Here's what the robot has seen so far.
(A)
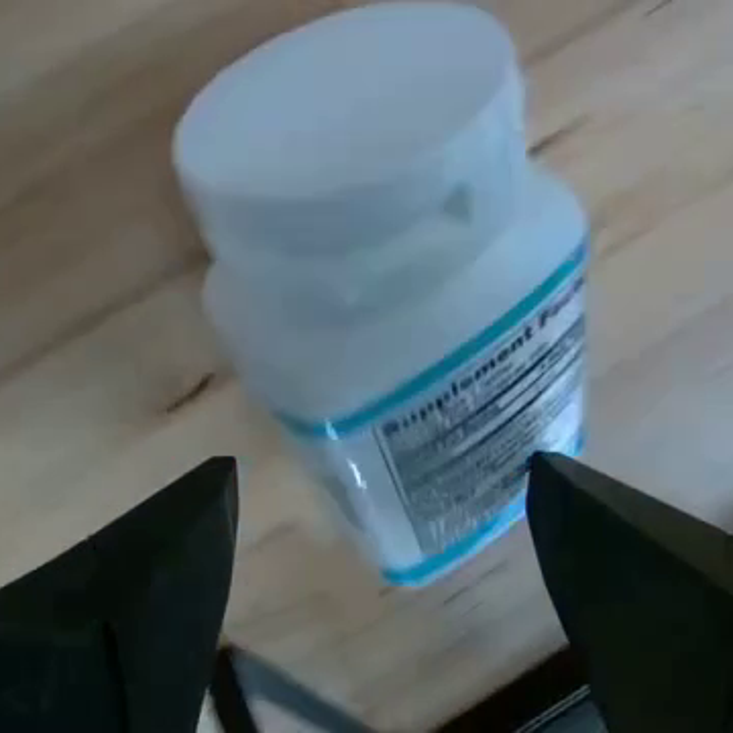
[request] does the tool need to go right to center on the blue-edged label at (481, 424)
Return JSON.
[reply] {"result": true}
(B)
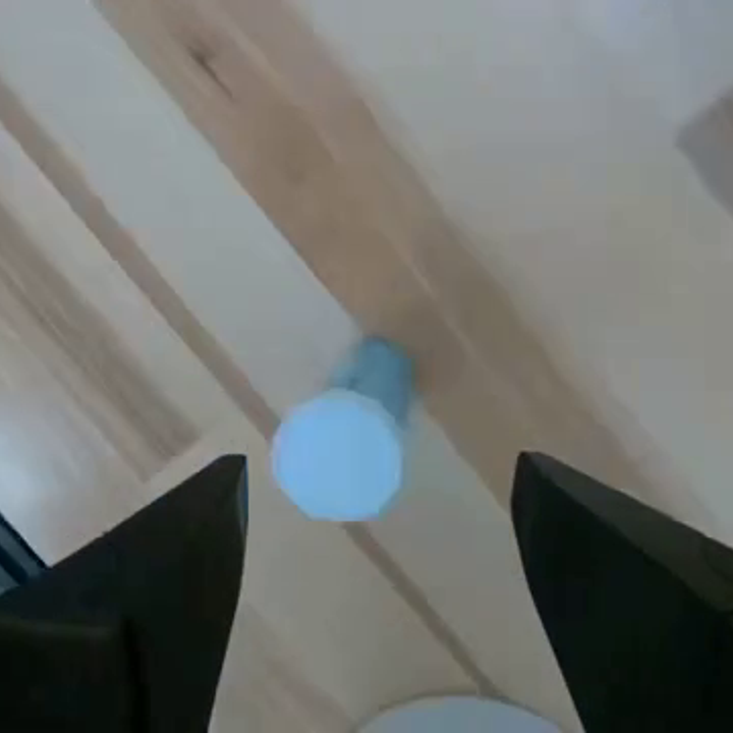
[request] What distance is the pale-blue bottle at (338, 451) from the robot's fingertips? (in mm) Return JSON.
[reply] {"result_mm": 26}
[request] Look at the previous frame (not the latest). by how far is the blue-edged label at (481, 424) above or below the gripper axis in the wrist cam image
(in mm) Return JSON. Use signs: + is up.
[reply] {"up_mm": 16}
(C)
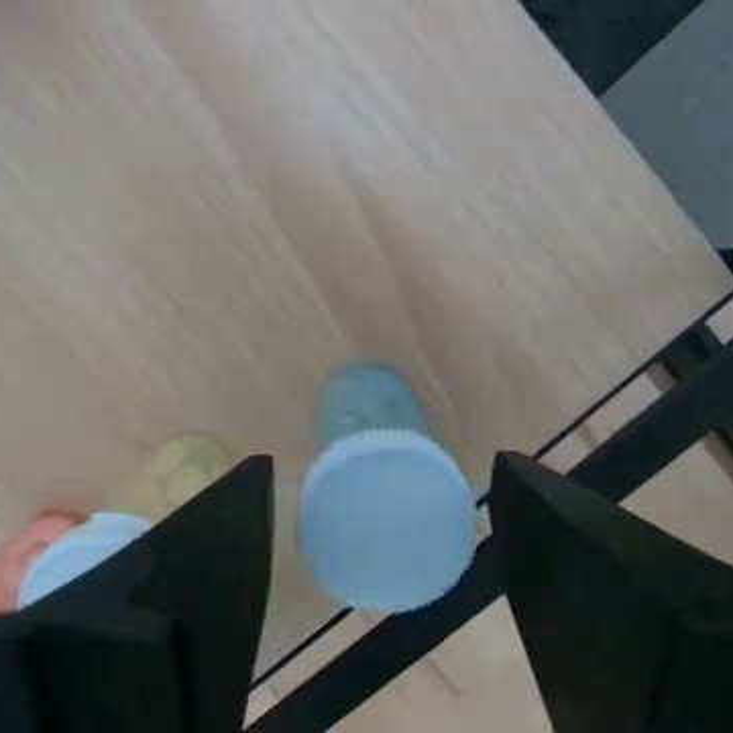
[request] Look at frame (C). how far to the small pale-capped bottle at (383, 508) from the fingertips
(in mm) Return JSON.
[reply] {"result_mm": 19}
